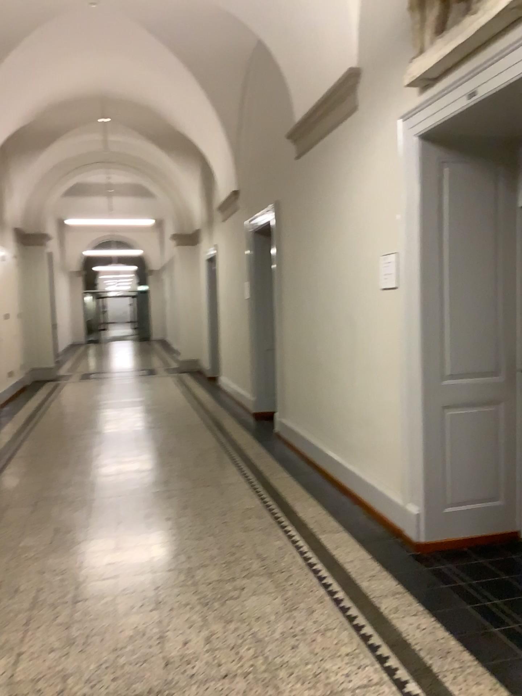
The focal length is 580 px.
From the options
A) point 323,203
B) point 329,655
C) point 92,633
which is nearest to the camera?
point 329,655

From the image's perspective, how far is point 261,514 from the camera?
404cm

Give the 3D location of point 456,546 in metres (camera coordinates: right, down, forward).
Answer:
(1.14, 1.20, 3.36)

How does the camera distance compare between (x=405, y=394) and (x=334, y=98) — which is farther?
(x=334, y=98)

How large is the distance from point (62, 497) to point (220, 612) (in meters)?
2.20

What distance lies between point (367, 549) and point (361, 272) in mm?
1784

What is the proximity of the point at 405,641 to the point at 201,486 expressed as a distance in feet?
8.09

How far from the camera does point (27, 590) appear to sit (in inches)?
121

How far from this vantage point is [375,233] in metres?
3.66

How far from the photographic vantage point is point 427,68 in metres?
2.86

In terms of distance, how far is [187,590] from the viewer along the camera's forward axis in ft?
9.75

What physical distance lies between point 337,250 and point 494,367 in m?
1.41

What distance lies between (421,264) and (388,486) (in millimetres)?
1459

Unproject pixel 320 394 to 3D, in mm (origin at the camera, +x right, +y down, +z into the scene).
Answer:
(476, 421, 4523)

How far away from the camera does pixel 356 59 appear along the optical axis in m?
4.21

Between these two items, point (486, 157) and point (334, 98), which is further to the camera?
point (334, 98)

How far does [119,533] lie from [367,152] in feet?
9.98

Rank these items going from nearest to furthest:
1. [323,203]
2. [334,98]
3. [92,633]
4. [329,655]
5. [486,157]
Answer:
1. [329,655]
2. [92,633]
3. [486,157]
4. [334,98]
5. [323,203]

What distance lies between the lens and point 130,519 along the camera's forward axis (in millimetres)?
3982

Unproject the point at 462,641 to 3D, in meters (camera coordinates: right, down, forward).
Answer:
(0.85, 1.26, 2.43)

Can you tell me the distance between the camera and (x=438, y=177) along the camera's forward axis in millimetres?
3258

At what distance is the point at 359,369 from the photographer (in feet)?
13.3
